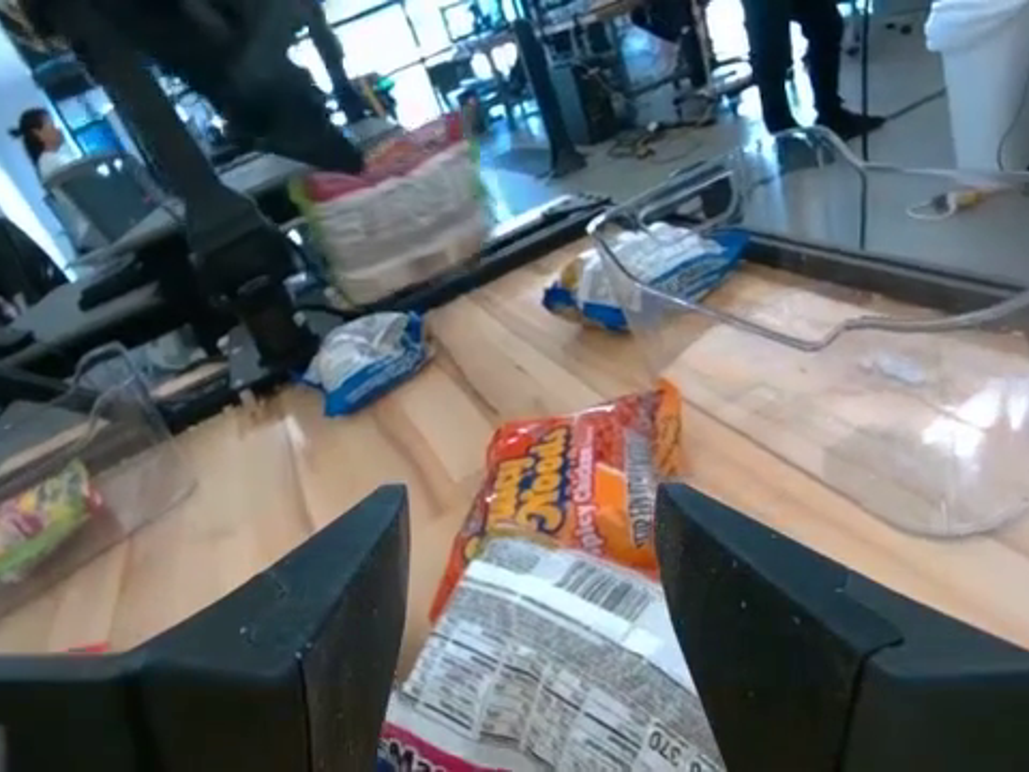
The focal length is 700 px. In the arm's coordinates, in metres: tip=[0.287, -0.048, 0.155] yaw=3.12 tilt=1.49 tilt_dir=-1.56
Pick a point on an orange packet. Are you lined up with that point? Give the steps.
Orange packet: pixel (575, 483)
Spot straight below the gripper: below the image
Error right in the image ≈ -0.004 m
Error up in the image ≈ 0.173 m
Image right, in the arm's axes = (cos(yaw), sin(yaw)) = (cos(3.12), sin(3.12)) = (-1.000, 0.022)
Image up, in the arm's axes = (-sin(yaw), cos(yaw)) = (-0.022, -1.000)
Move = error right · image right + error up · image up = -0.004 · (-1.000, 0.022) + 0.173 · (-0.022, -1.000) = (0.000, -0.173) m
Goal = tip + move = (0.287, -0.048) + (0.000, -0.173) = (0.287, -0.221) m
Length of the move = √(0.000² + (-0.173)²) = 0.173 m
Lined up (within 0.02 m)? 0.173 ≥ 0.02, so no
